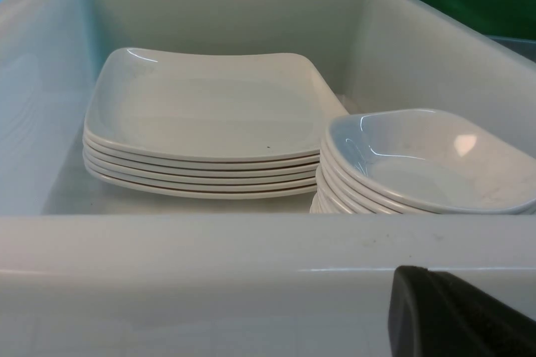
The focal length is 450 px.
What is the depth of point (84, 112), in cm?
48.8
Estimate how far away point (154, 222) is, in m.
0.126
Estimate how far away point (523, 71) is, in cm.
31.5
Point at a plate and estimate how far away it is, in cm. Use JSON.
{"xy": [185, 107], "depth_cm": 45.0}
